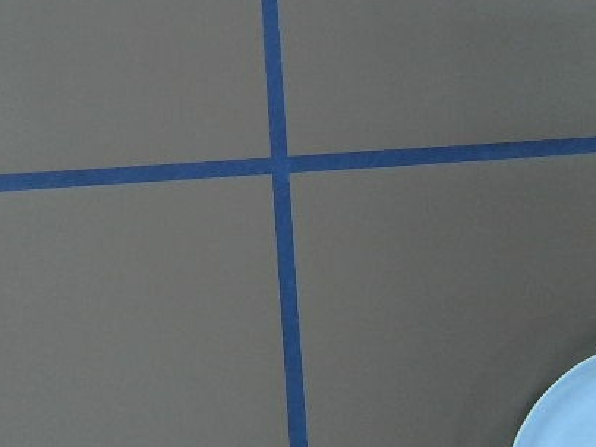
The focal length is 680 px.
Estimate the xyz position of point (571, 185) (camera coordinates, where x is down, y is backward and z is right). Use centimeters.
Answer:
(-2.2, -40.3, 15.6)

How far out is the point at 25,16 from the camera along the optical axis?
388 mm

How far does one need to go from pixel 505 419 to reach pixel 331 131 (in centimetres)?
18.6

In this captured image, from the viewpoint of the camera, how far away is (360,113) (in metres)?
0.398

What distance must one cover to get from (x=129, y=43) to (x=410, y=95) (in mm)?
168

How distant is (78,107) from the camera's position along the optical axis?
1.267ft

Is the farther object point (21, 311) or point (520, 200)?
point (520, 200)

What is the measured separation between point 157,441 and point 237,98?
0.649 feet

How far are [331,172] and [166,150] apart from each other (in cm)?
9.6

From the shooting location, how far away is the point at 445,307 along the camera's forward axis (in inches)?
15.42

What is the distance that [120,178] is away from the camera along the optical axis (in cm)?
38.5

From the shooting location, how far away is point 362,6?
40.3 cm

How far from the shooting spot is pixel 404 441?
1.258ft

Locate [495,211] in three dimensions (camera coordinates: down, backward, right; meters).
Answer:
(-0.007, -0.399, 0.112)

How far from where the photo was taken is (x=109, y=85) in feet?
1.274

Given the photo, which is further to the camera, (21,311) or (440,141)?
(440,141)

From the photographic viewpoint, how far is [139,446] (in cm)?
37.3

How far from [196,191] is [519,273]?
0.616 ft

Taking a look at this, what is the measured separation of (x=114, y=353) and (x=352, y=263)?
14.2 centimetres

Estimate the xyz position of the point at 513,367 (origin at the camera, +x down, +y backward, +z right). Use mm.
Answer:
(79, -391, 118)

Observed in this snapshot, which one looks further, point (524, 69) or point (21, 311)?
point (524, 69)
